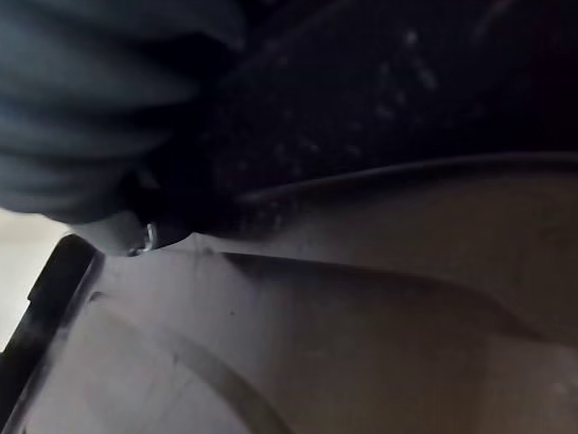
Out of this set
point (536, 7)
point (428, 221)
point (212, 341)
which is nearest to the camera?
point (536, 7)

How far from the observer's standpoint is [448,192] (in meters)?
0.074

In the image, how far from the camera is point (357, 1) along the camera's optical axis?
56mm

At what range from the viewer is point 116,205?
3.43 inches

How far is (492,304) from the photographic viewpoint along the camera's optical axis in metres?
0.063

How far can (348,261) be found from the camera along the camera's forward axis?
8.2 cm

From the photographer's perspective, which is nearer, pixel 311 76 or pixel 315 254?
pixel 311 76

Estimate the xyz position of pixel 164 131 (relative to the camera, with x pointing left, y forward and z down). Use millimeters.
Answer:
(28, 76, -19)

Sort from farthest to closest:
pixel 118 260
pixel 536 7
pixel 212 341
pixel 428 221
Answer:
pixel 118 260, pixel 212 341, pixel 428 221, pixel 536 7

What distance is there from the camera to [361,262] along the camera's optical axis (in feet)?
0.262

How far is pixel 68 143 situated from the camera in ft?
0.211

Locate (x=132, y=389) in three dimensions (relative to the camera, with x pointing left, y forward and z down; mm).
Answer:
(54, 109, 60)

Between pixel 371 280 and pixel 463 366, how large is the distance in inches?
0.96

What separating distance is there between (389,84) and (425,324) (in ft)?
0.154

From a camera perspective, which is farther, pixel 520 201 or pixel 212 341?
pixel 212 341

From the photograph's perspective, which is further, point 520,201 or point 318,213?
point 318,213

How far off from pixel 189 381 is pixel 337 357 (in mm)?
50

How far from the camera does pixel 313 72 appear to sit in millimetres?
65

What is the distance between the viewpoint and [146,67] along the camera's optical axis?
2.39 inches

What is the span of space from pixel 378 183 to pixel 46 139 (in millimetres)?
69

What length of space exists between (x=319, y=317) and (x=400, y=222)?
0.030m

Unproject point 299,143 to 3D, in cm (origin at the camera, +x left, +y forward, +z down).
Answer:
(-0.2, 7.8, -1.7)

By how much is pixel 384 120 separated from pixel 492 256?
33 mm
